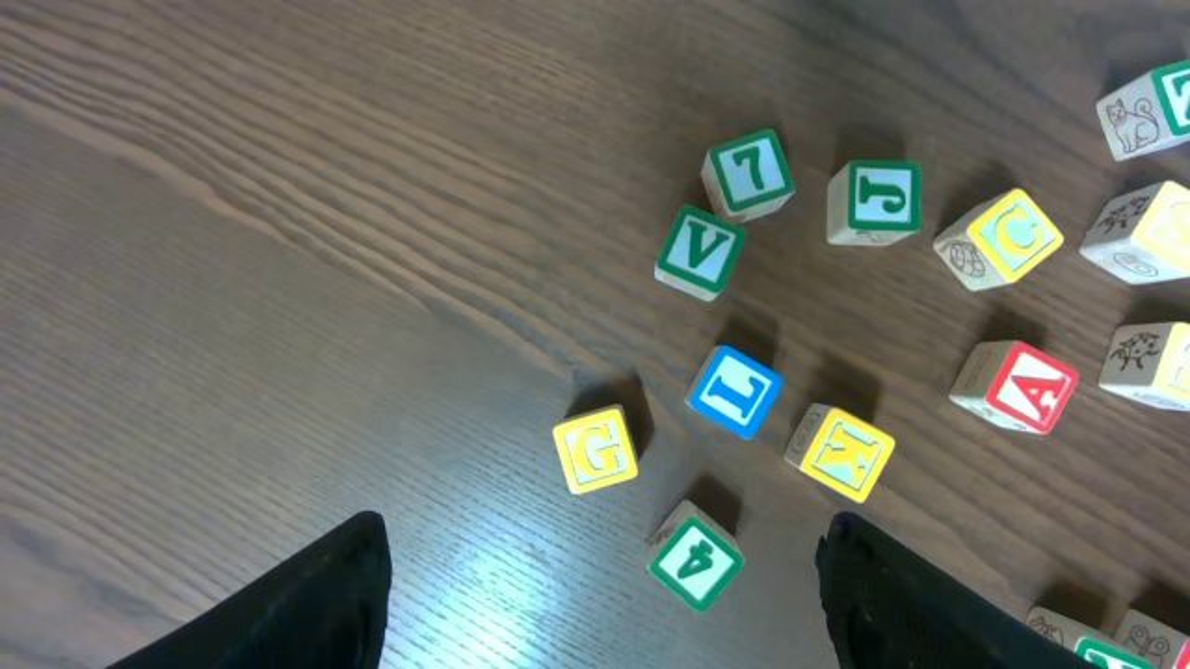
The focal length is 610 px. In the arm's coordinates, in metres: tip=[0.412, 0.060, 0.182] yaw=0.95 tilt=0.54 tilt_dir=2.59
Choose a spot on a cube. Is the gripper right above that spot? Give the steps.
Cube: pixel (746, 168)
Where the gripper would land: (610, 445)
Error right in the image ~ 0.056 m
Error up in the image ~ 0.118 m
Image right, in the arm's axes = (cos(yaw), sin(yaw)) = (cos(0.95), sin(0.95)) = (0.582, 0.813)
Image up, in the arm's axes = (-sin(yaw), cos(yaw)) = (-0.813, 0.582)
Move = error right * image right + error up * image up = 0.056 * (0.582, 0.813) + 0.118 * (-0.813, 0.582) = (-0.063, 0.114) m
Goal = tip + move = (0.412, 0.060) + (-0.063, 0.114) = (0.349, 0.174) m
Distance to move = sqrt((-0.063)**2 + 0.114**2) = 0.130 m
Lined up (within 0.02 m)? 0.130 >= 0.02, so no
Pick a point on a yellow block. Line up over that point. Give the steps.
Yellow block: pixel (592, 439)
Where the gripper would land: (610, 445)
Error right in the image ~ -0.008 m
Error up in the image ~ 0.002 m
Image right, in the arm's axes = (cos(yaw), sin(yaw)) = (cos(0.95), sin(0.95)) = (0.582, 0.813)
Image up, in the arm's axes = (-sin(yaw), cos(yaw)) = (-0.813, 0.582)
Move = error right * image right + error up * image up = -0.008 * (0.582, 0.813) + 0.002 * (-0.813, 0.582) = (-0.006, -0.005) m
Goal = tip + move = (0.412, 0.060) + (-0.006, -0.005) = (0.406, 0.055) m
Distance to move = sqrt((-0.006)**2 + (-0.005)**2) = 0.008 m
Already lined up (within 0.02 m)? 0.008 < 0.02, so yes
